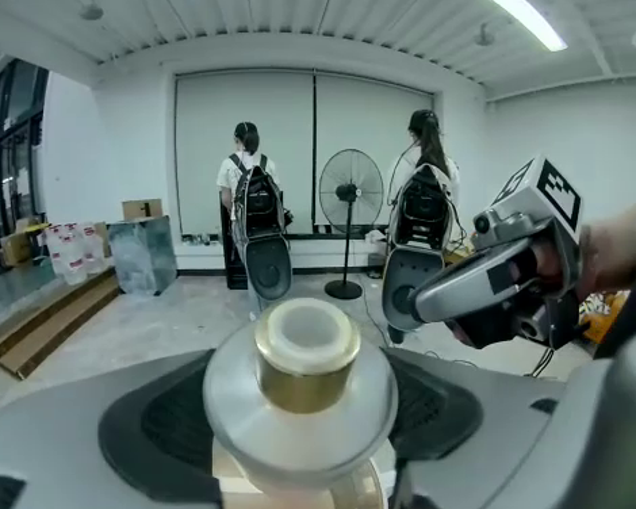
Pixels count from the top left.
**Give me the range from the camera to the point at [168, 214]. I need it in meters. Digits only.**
2.1

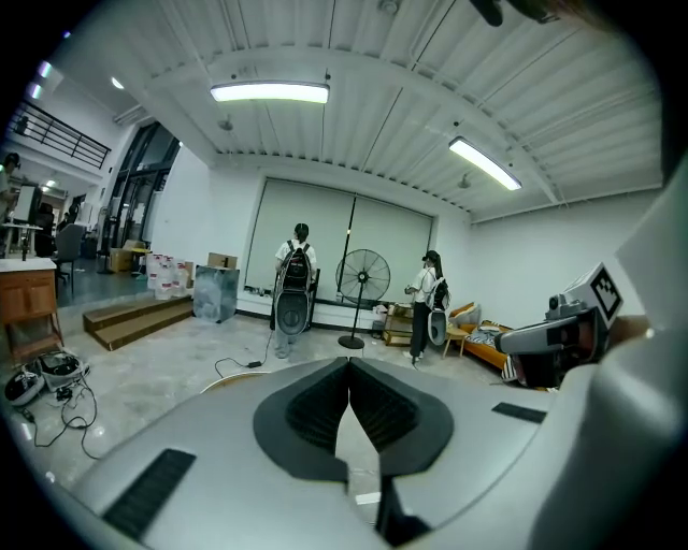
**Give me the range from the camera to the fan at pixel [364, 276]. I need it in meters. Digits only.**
2.5

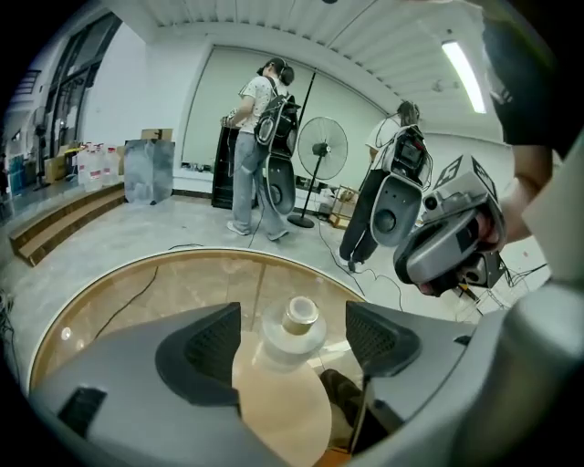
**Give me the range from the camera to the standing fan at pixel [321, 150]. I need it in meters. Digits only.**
1.7

